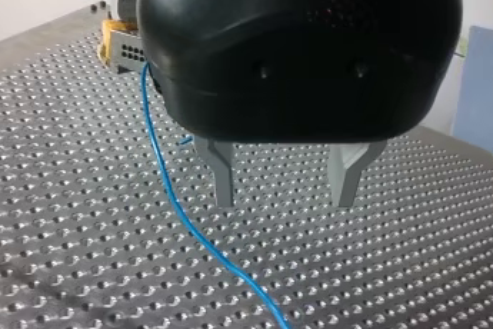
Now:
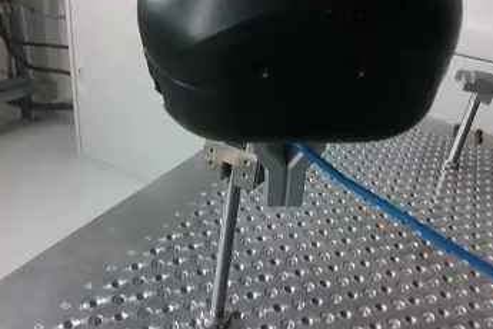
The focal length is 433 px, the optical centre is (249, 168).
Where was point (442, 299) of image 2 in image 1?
[133, 199]
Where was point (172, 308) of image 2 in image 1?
out of view
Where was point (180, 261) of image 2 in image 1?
out of view
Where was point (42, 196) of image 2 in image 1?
out of view
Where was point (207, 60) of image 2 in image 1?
on the gripper
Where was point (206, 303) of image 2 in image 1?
out of view
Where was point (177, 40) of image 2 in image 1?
on the gripper
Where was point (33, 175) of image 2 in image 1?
out of view
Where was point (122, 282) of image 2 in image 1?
out of view
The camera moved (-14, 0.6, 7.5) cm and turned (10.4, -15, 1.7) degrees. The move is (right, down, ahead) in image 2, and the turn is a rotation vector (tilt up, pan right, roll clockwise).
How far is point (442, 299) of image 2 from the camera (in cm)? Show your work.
In image 1: (133, 199)
Lens distortion: small
Without the rotation = (133, 199) rotated by (-10.4, 15, -1.7) degrees = (250, 280)
Shift in x = 250 - 442 = -192 px
Pixels from centre = 250 - 249 = 1 px
Depth = (focal length * move right - pixels from centre * move ahead) / shift = (433 * (-14) - 1 * 7.5) / (-192) = (-6062 - 7.5) / (-192) = -6069.5 / (-192) = 31.6 cm
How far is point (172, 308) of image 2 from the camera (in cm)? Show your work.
In image 1: out of view, so can't triangulate
Depth ≈ 27.8 cm
